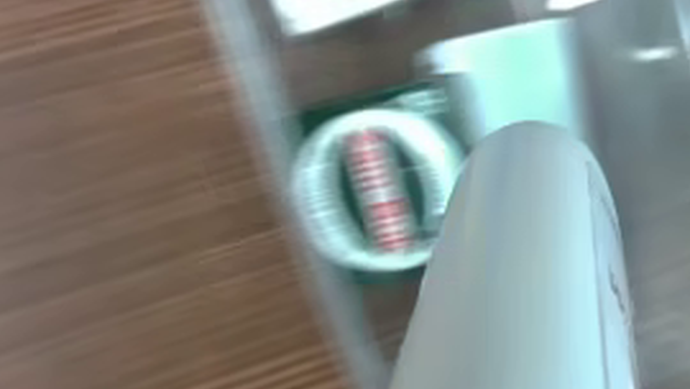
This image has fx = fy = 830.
camera range to the spot at column 121, row 121 = 0.308 m.
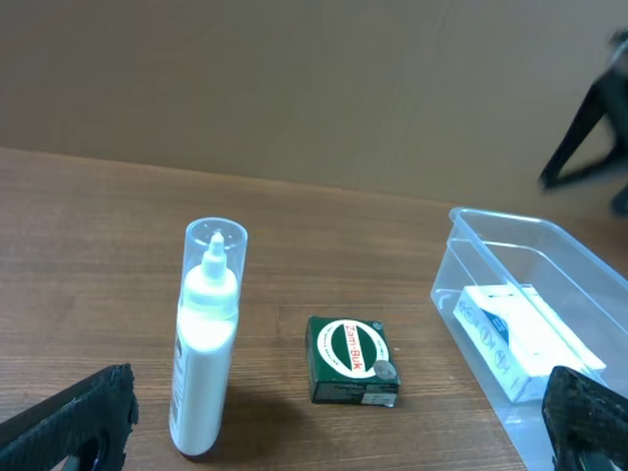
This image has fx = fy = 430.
camera range to the spot at column 145, row 342 = 0.323 m.
